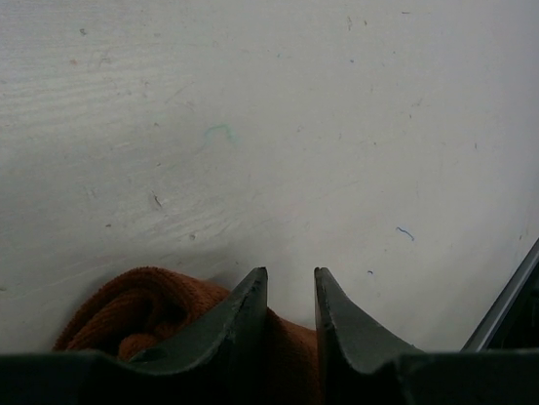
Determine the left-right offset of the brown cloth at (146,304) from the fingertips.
4.2 cm to the left

